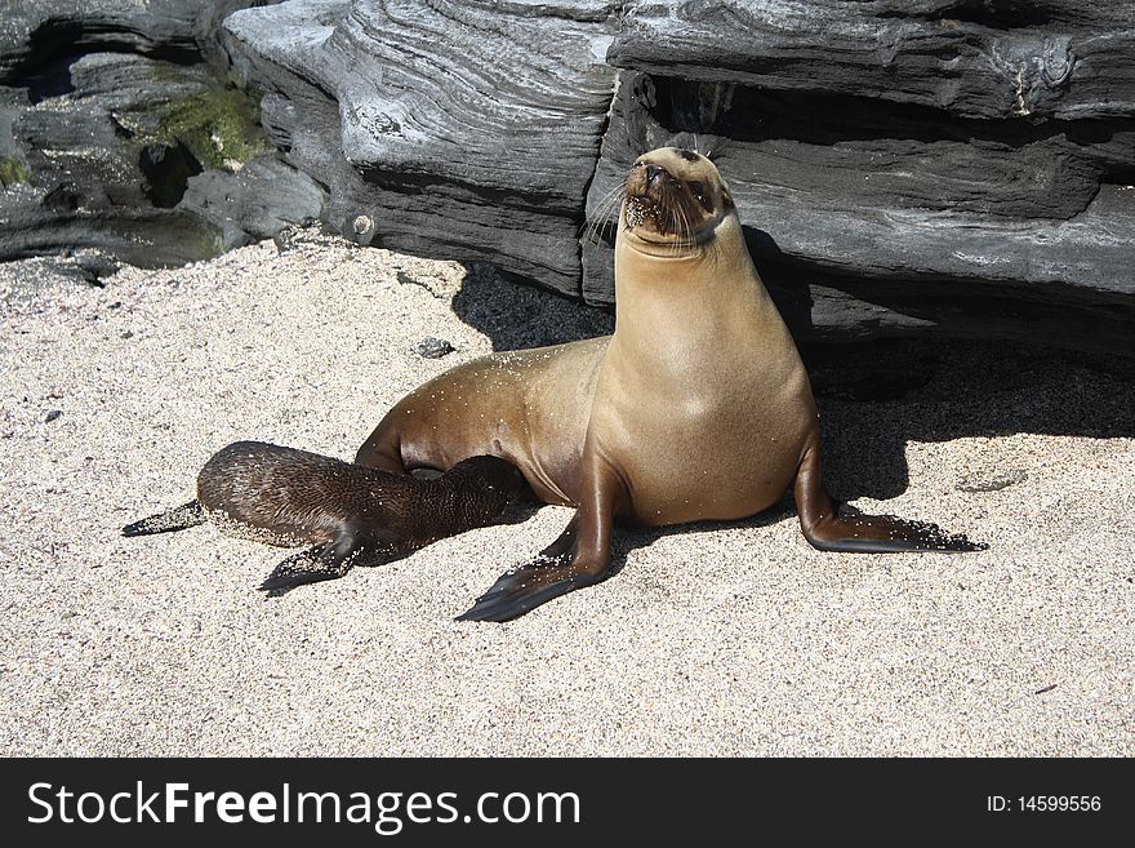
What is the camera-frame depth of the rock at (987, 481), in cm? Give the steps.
Edges: (956, 485), (1026, 478)
Physical size parallel to the image plane ~ 26.8 cm
Apparent size = sqrt((1026 - 956)**2 + (485 - 478)**2) = 70 px
Focal length ~ 1300 px
Depth = focal length * physical size / apparent size = 1300 * 26.8 / 70 = 497.7 cm
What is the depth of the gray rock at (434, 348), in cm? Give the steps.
Edges: (417, 343), (454, 351)
Physical size parallel to the image plane ~ 19.5 cm
Apparent size = sqrt((454 - 417)**2 + (351 - 343)**2) = 38 px
Depth = focal length * physical size / apparent size = 1300 * 19.5 / 38 = 667.1 cm
